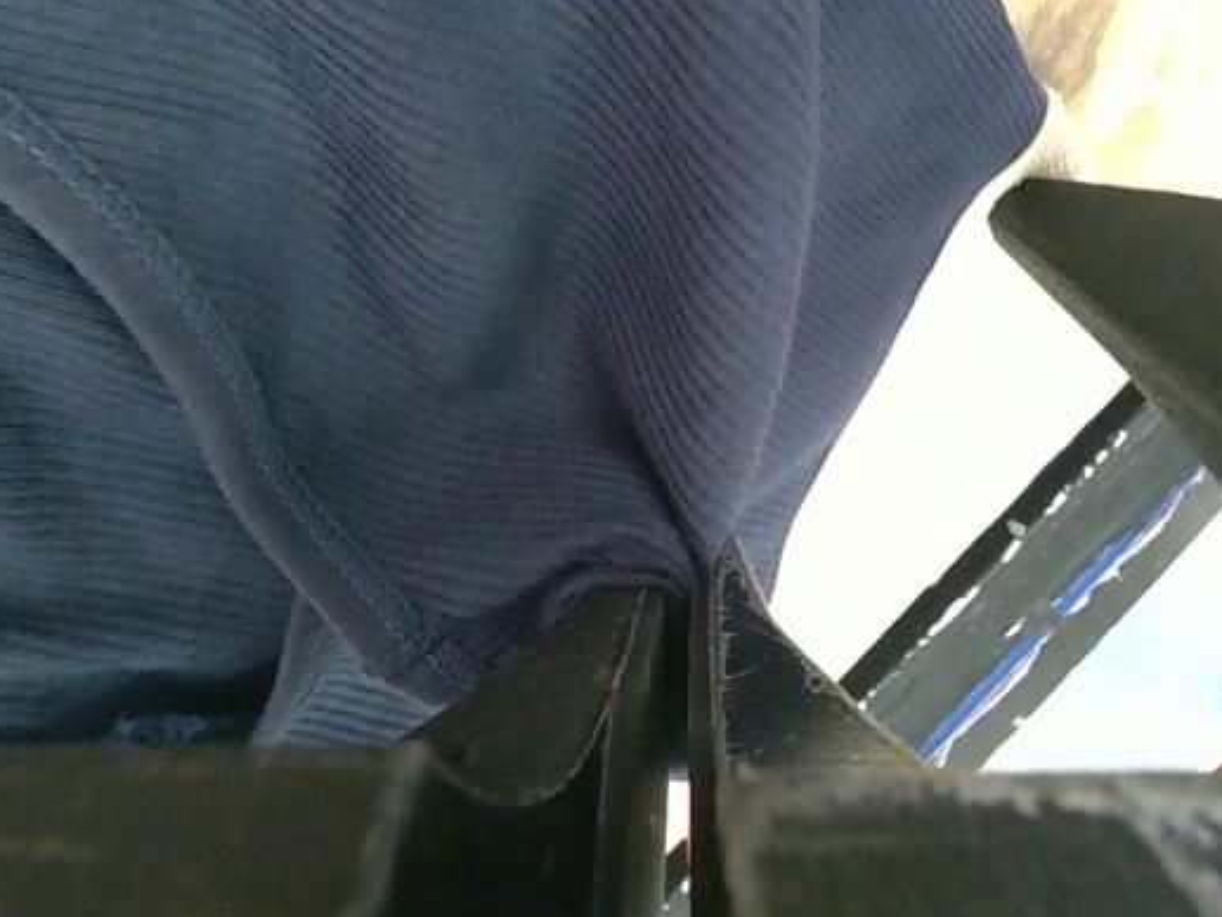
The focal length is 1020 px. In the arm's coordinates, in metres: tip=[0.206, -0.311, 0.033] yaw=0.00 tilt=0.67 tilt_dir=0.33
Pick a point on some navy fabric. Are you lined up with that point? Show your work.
Navy fabric: at (360, 164)
Spot straight below the gripper: (607, 461)
Error right in the image ≈ -0.028 m
Error up in the image ≈ 0.060 m
Image right, in the arm's axes = (cos(yaw), sin(yaw)) = (cos(0.00), sin(0.00)) = (1.000, 0.000)
Image up, in the arm's axes = (-sin(yaw), cos(yaw)) = (0.000, 1.000)
Move = error right × image right + error up × image up = -0.028 × (1.000, 0.000) + 0.060 × (0.000, 1.000) = (-0.028, 0.060) m
New position = tip + move = (0.206, -0.311) + (-0.028, 0.060) = (0.178, -0.251) m
Distance to move = √((-0.028)² + 0.060²) = 0.066 m
Lined up (within 0.02 m)? 0.066 ≥ 0.02, so no
